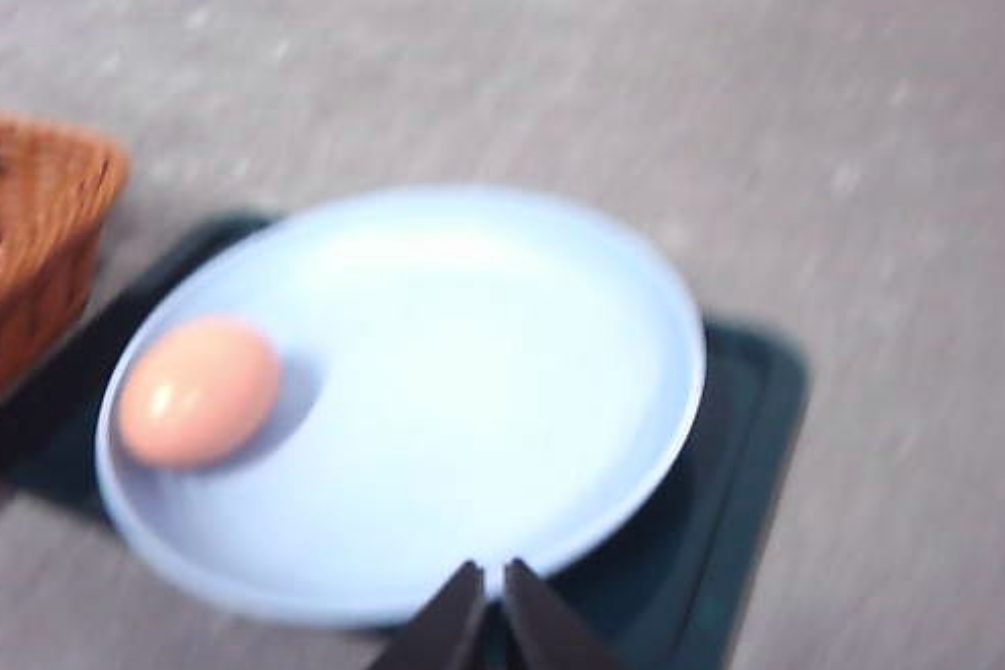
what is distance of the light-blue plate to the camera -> about 33.8 cm
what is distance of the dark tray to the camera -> about 26.8 cm
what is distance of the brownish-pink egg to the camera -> about 28.8 cm
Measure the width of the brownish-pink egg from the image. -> about 5.6 cm
